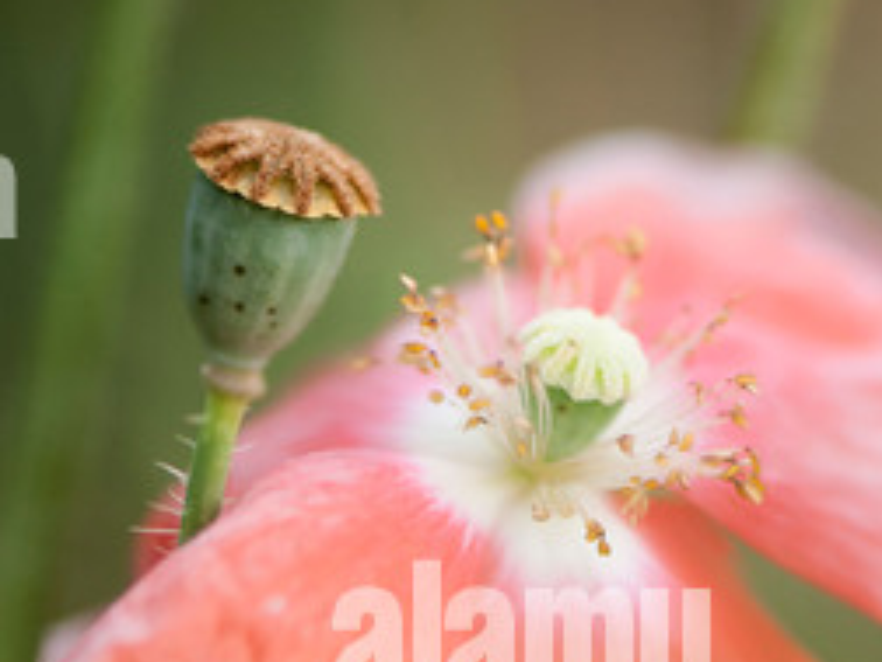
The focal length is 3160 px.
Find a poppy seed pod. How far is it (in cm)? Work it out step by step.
Location: (264, 239)
Endpoints: (229, 390), (292, 127)
Apparent span = sqrt((292 - 229)^2 + (390 - 127)^2) = 270 px
True span ≈ 1.5 cm
Distance = focal length * true span / apparent span = 3160 * 1.5 / 270 = 17.6 cm
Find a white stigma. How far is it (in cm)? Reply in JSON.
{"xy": [586, 355], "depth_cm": 19.7}
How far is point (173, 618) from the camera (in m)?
0.179
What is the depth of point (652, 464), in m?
0.206
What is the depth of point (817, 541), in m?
0.209
